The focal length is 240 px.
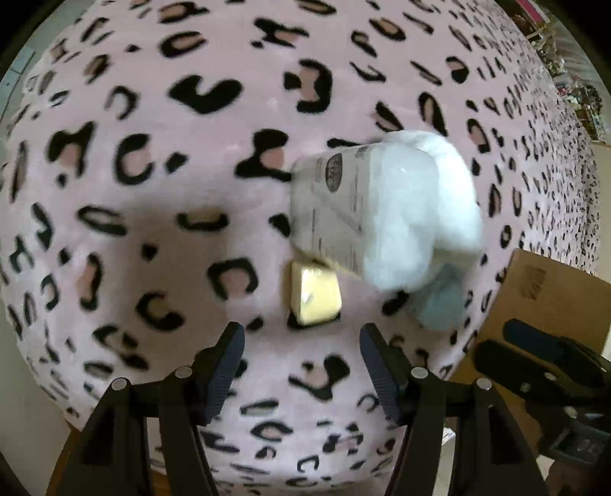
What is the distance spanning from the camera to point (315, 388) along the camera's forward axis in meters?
0.166

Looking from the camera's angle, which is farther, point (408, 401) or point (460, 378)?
point (460, 378)

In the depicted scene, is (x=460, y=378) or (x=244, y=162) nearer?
(x=244, y=162)

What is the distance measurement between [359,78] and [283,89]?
0.183 ft

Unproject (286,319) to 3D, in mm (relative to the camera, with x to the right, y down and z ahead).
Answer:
(-10, 39, 156)

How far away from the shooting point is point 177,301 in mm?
137

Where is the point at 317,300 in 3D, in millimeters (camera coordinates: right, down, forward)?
(9, 22, 132)

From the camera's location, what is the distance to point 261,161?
0.129 m

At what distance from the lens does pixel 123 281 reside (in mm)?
123

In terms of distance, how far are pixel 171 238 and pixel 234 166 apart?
58mm

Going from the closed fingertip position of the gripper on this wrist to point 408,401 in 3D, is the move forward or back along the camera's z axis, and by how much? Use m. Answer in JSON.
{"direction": "back", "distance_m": 0.067}

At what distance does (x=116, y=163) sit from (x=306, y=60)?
0.454ft

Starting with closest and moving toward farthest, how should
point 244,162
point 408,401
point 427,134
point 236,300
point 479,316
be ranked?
point 408,401
point 427,134
point 244,162
point 236,300
point 479,316

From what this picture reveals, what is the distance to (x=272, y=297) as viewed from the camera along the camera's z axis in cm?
15.2

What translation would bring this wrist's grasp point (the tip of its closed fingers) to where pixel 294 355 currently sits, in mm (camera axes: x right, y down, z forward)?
(-5, 33, 29)

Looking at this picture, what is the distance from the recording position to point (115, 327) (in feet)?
0.415

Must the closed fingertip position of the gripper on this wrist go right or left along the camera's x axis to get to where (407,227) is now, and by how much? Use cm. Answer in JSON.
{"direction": "right", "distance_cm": 4.4}

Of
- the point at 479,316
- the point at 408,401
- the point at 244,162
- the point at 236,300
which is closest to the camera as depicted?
the point at 408,401

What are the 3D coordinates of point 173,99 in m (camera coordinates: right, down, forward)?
(-0.076, -0.097, 0.100)

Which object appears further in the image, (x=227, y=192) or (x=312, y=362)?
(x=312, y=362)

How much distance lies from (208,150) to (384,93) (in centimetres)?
12.7

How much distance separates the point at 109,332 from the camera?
0.125 m

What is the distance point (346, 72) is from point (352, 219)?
4.62 inches

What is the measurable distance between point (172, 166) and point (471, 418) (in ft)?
0.606

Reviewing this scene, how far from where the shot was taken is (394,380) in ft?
0.231

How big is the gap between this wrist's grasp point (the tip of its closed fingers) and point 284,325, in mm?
29

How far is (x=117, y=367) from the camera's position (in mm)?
131
